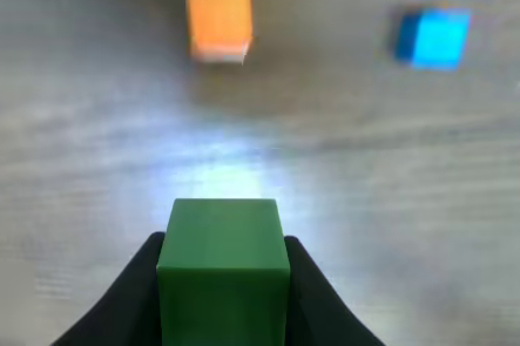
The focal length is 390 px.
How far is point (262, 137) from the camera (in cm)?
25.6
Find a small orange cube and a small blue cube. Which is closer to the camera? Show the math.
Small orange cube: pixel (222, 14), depth ~ 18.8 cm
Small blue cube: pixel (433, 38), depth ~ 21.3 cm
Depths: 18.8 < 21.3
Closer: small orange cube
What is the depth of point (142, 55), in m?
0.249
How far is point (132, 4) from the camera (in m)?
0.242
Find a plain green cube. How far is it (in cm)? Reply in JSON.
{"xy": [223, 246], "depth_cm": 8.1}
